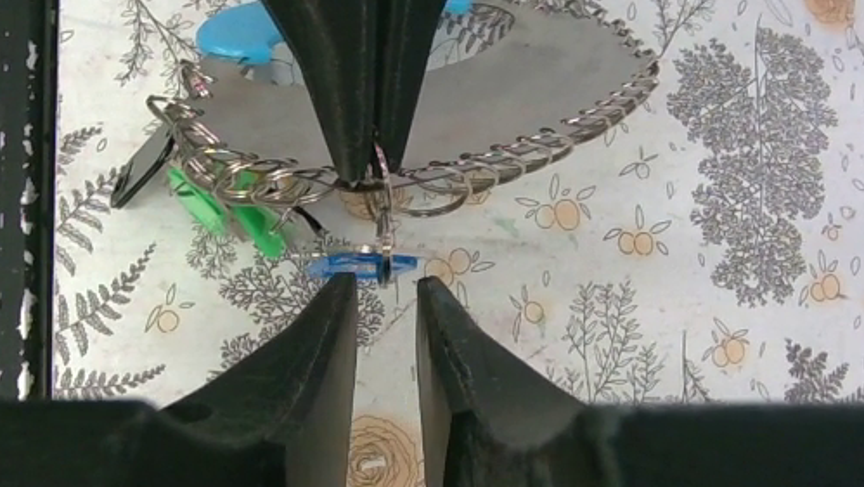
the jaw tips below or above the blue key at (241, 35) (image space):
Below
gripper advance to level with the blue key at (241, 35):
99 millimetres
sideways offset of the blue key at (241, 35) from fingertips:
Left by 47 millimetres
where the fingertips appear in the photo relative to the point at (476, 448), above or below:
Above
